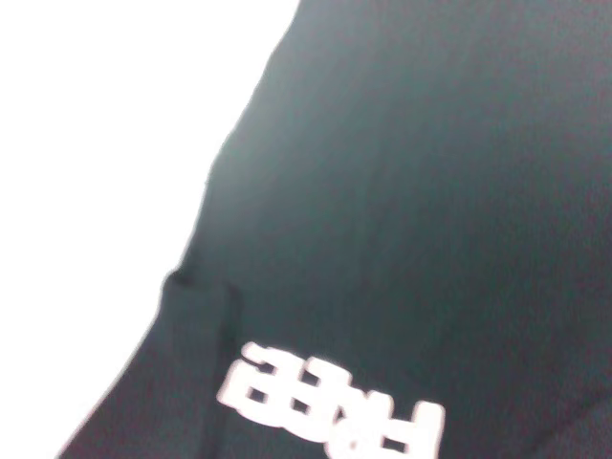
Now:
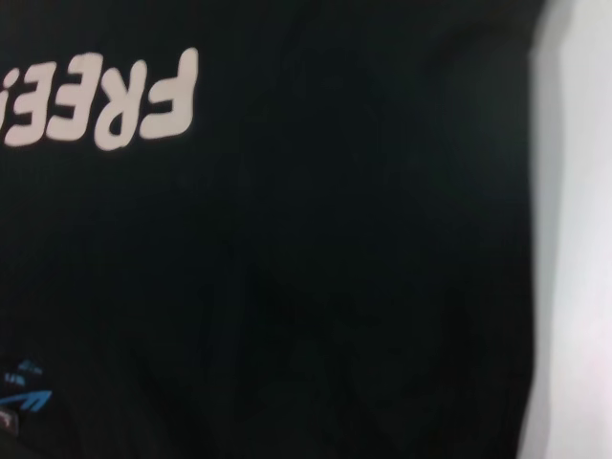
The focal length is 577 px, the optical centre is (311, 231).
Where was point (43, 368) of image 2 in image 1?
out of view
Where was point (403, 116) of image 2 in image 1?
out of view
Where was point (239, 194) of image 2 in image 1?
out of view
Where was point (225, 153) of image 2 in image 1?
out of view
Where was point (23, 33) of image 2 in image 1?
[283, 321]
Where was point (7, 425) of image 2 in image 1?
out of view
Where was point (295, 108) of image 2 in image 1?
out of view
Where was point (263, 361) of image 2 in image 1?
out of view
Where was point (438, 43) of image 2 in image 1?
out of view
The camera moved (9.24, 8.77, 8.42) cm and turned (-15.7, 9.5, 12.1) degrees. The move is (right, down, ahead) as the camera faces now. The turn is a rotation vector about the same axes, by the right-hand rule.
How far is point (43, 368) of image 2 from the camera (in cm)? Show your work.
Match in image 1: out of view, so can't triangulate
Estimated depth ≈ 30.5 cm
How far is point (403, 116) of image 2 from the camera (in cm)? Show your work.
Match in image 1: out of view, so can't triangulate
Estimated depth ≈ 23.7 cm
